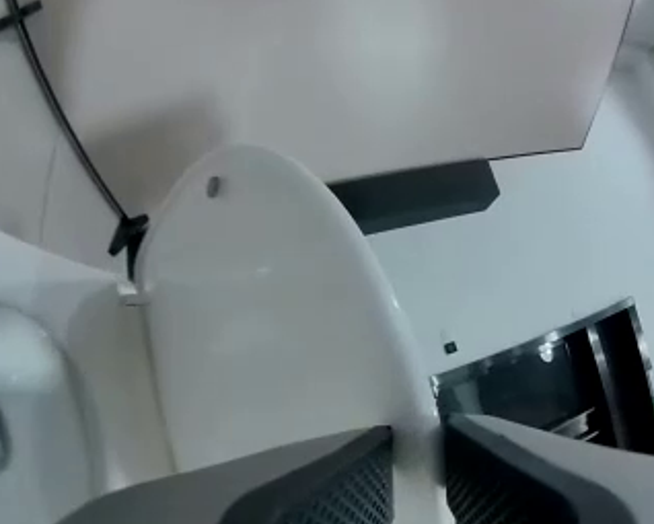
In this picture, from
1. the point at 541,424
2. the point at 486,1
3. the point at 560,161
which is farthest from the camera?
the point at 560,161

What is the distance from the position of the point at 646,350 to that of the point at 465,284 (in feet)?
6.389

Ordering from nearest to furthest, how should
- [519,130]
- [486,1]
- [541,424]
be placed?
[486,1], [519,130], [541,424]

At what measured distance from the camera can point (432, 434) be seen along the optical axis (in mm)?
95

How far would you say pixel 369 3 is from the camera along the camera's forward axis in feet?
2.077

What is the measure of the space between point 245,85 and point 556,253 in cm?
265.8

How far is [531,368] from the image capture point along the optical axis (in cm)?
211.7

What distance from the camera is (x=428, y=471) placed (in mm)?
94

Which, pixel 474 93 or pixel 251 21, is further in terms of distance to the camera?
pixel 474 93

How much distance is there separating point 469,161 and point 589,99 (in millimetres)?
554

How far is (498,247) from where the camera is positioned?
7.521 ft

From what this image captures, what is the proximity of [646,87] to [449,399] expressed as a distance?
5053 millimetres

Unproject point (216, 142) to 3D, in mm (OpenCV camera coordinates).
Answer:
(-324, -336, 881)

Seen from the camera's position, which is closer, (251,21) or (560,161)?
(251,21)

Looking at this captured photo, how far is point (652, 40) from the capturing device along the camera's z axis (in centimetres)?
210.7

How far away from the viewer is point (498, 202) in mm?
2389

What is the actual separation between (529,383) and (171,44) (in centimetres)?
292.4

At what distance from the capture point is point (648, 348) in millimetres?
1853

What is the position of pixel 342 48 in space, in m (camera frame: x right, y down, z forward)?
(0.013, -0.548, 0.719)

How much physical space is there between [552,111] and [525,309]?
5.832 ft

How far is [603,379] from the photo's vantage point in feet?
6.024

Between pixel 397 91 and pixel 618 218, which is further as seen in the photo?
pixel 618 218

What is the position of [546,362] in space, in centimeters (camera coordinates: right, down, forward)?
(180.4, 88.1, 210.9)
